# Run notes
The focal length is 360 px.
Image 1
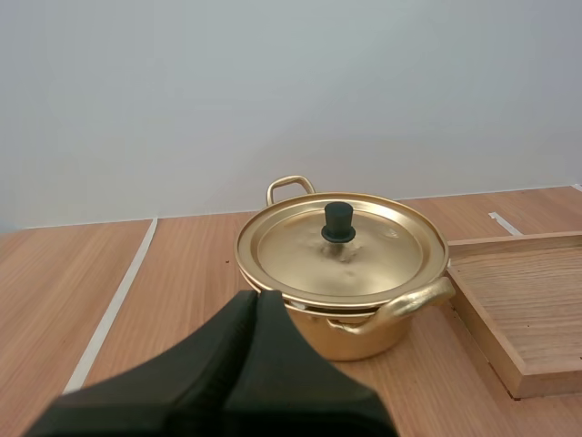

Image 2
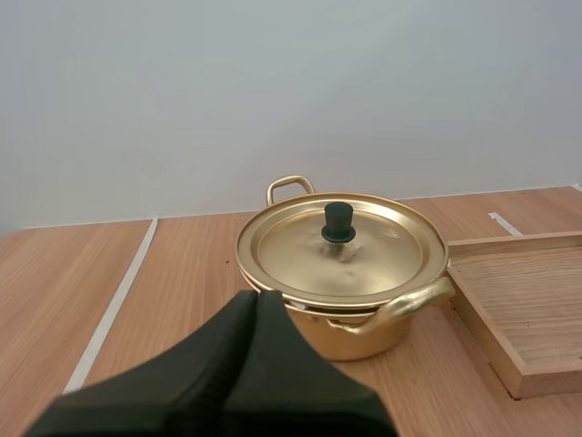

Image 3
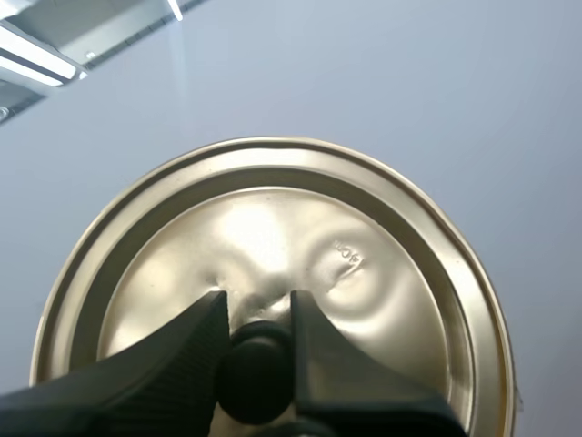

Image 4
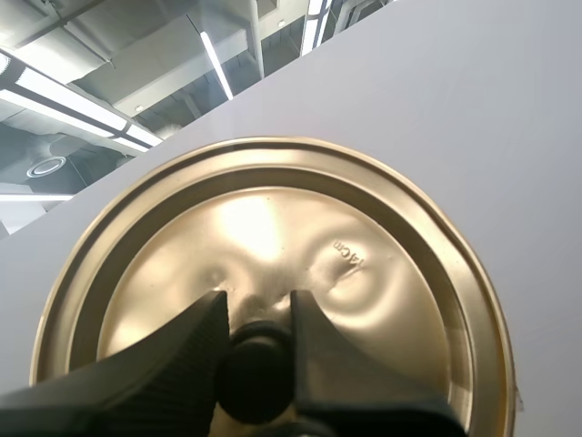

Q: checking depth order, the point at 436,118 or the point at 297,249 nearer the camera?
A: the point at 297,249
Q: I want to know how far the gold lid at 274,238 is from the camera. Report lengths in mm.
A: 143 mm
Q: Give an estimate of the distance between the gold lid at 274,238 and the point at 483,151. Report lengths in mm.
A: 267 mm
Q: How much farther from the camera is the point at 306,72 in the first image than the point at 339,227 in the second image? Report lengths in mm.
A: 133 mm
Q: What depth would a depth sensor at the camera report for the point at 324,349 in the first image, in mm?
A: 260 mm
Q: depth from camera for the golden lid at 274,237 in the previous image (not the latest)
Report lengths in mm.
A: 142 mm
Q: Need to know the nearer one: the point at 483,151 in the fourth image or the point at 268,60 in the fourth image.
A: the point at 483,151 in the fourth image
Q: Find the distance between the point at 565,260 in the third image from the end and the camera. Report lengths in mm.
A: 355 mm
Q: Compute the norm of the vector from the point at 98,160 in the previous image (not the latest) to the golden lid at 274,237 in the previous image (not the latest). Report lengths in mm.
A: 232 mm
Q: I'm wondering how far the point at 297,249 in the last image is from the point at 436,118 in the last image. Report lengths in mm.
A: 263 mm
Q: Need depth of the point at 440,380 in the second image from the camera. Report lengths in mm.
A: 255 mm
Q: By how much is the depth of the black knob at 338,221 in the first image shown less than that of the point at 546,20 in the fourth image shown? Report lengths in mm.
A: 84 mm
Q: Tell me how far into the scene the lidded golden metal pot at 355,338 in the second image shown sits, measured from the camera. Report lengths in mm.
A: 246 mm
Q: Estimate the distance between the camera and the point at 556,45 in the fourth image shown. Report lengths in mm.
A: 351 mm
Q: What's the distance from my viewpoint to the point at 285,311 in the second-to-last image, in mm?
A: 138 mm
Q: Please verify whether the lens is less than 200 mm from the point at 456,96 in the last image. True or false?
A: false
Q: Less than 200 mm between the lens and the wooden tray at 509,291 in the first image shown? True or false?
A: false
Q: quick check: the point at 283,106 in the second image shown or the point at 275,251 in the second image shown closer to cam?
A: the point at 275,251 in the second image shown
